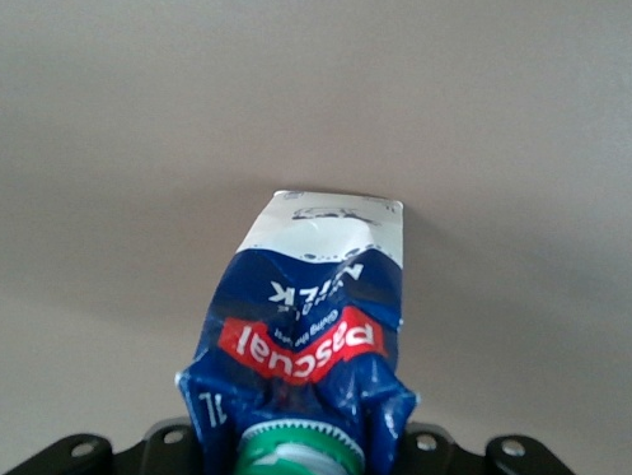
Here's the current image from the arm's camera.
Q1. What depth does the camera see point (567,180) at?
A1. About 274 millimetres from the camera.

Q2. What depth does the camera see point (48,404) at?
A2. About 349 millimetres from the camera.

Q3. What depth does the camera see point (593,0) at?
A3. About 244 millimetres from the camera.

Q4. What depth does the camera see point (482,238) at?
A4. About 288 millimetres from the camera.

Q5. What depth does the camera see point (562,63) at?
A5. About 254 millimetres from the camera.

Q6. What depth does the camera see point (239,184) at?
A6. About 290 millimetres from the camera.

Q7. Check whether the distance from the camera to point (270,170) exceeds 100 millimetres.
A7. yes

